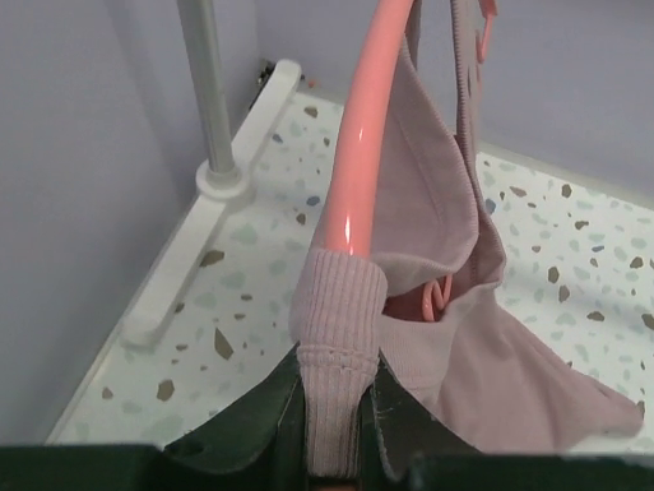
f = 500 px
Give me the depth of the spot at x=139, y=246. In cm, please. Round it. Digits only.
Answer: 52
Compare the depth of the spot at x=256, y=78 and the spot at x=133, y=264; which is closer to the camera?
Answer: spot at x=133, y=264
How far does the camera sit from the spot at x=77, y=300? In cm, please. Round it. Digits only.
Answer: 45
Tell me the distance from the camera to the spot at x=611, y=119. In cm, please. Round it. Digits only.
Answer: 53
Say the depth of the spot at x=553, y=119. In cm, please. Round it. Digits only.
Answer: 56
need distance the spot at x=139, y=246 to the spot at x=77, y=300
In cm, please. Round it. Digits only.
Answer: 9
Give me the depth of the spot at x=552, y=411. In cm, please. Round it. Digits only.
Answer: 44
